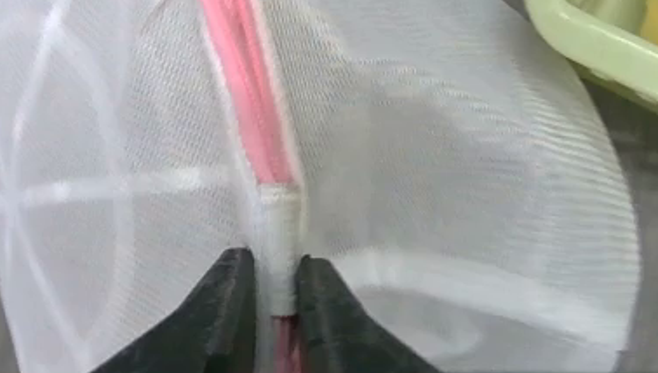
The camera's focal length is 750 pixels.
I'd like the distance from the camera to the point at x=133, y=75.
~16.1 cm

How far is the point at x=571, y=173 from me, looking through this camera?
~17.9 cm

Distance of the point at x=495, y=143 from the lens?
~17.4 cm

